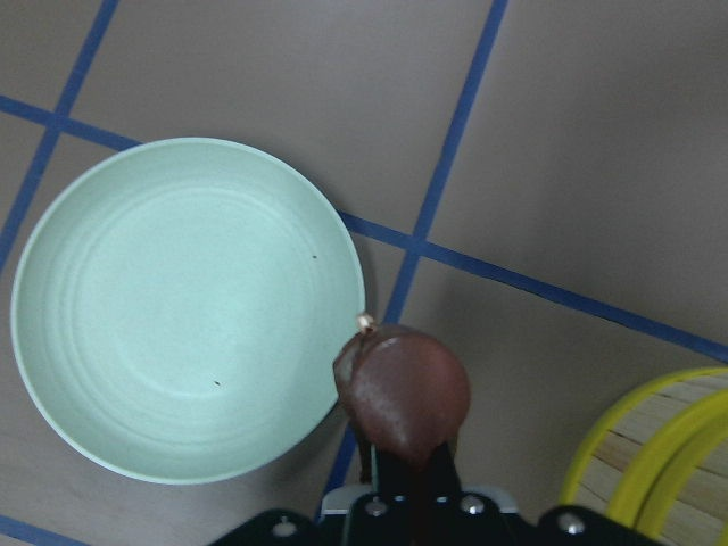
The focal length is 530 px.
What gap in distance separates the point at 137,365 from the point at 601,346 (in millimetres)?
285

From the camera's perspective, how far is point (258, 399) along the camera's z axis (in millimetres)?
318

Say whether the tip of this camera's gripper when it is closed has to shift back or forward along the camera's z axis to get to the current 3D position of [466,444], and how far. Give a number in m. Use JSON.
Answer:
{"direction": "forward", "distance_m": 0.162}

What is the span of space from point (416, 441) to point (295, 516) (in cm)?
4.2

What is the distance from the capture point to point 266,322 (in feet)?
1.06

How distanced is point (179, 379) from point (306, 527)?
0.773 feet

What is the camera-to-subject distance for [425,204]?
13.13 inches

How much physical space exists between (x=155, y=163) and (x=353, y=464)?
8.46 inches

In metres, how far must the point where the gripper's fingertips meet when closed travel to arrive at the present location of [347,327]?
0.17

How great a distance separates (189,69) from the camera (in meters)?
0.34

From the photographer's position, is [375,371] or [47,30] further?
[47,30]

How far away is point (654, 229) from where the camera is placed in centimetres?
33.6

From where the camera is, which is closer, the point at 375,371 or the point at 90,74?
the point at 375,371

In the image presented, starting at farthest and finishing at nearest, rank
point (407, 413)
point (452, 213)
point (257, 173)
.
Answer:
point (452, 213)
point (257, 173)
point (407, 413)

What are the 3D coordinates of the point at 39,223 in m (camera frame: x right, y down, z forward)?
(-0.189, -0.030, 0.304)

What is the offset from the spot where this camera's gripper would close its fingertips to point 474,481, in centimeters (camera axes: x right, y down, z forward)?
(5.3, 6.8, 16.0)

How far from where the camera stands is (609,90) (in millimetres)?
343

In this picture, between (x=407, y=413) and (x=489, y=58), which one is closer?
(x=407, y=413)

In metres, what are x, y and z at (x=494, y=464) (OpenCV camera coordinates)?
(0.077, 0.115, 0.321)

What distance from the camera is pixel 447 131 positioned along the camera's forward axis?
338mm

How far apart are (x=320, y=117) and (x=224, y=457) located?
217 millimetres

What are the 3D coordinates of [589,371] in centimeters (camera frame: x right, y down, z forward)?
(13.8, 6.0, 32.7)

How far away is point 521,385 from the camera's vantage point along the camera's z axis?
32.6 centimetres

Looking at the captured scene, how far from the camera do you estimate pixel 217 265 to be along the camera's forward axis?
325 mm

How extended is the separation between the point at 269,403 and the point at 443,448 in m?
0.19

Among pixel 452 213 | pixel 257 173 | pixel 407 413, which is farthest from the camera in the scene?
pixel 452 213

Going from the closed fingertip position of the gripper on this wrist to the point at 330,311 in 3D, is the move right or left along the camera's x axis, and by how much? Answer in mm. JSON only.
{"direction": "left", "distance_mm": 35}
